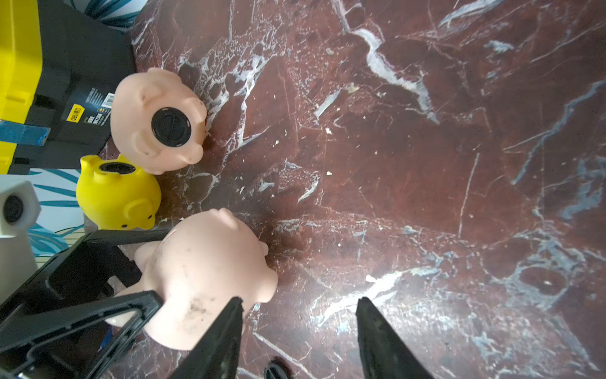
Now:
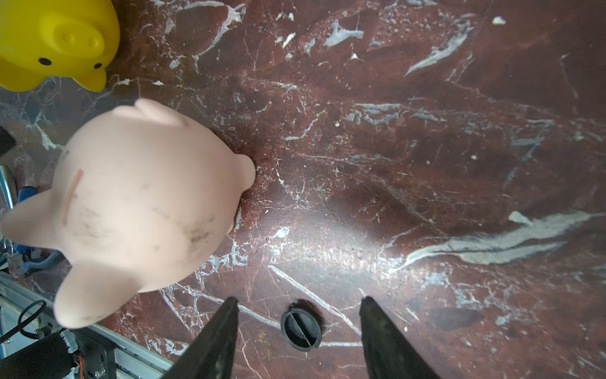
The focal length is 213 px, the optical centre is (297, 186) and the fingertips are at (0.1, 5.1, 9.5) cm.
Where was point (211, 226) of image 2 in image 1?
[210, 305]
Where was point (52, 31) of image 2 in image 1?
[128, 211]
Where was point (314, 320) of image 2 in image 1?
[284, 372]
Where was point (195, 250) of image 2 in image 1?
[191, 318]
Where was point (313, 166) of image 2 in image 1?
[265, 260]
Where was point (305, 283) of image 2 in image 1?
[275, 343]
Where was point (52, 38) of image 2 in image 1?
[128, 214]
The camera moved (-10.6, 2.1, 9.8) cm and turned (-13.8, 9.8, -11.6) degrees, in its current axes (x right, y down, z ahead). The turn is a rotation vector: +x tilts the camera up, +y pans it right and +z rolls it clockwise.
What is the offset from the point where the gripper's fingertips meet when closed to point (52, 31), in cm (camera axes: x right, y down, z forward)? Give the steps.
In image 1: (128, 211)
Lens distortion: small, but non-square pixels can throw off triangulation
Estimated depth ≈ 16.4 cm
Right of the camera ≈ -18.9 cm
Down from the camera ≈ -11.2 cm
Offset = (right, down, depth) - fingertips = (-18.9, -11.2, 16.4) - (0.1, 5.1, 9.5) = (-19.0, -16.3, 6.9) cm
Between the fingers? no
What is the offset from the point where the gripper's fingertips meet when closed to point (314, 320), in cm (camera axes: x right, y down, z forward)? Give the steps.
In image 1: (284, 372)
Lens distortion: small
With the camera's turn undone = (284, 372) rotated by (13.8, -9.8, 11.6) degrees = (223, 292)
Disparity in x = 223 - 314 = -91 px
Pixels from centre = 223 - 297 = -74 px
Depth = (focal length × move right - pixels from centre × move ahead) / disparity = (213 × (-10.6) - (-74) × 9.8) / (-91) = (-2257.8 - (-725.2)) / (-91) = -1532.6 / (-91) = 16.8 cm
Right of the camera ≈ 1.3 cm
Down from the camera ≈ 9.8 cm
Offset = (right, down, depth) - fingertips = (1.3, 9.8, 16.8) - (0.1, 5.1, 9.5) = (1.2, 4.7, 7.3) cm
Between the fingers? no
